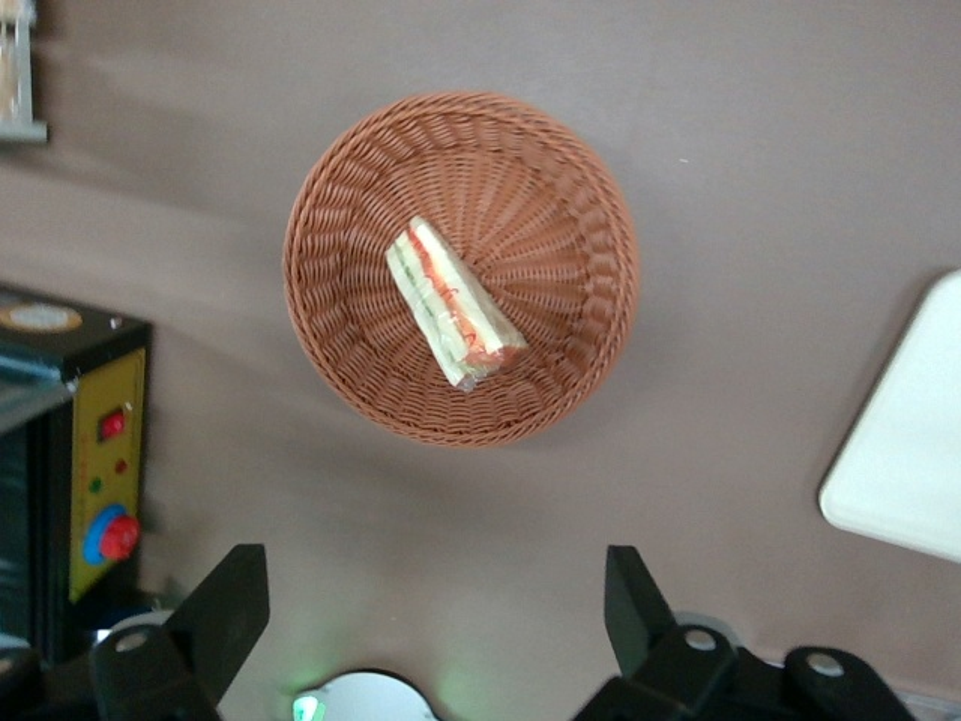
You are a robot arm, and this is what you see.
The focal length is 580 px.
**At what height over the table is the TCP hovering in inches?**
The tips are 15.4 inches up.

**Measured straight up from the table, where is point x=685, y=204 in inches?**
Its height is 0.0 inches.

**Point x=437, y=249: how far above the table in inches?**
Its height is 2.4 inches.

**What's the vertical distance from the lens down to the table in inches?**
It's 20.8 inches up.

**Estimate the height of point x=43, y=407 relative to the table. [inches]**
Its height is 5.8 inches.

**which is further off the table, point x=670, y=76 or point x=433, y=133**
It's point x=433, y=133.

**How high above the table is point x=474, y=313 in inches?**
Its height is 4.2 inches.

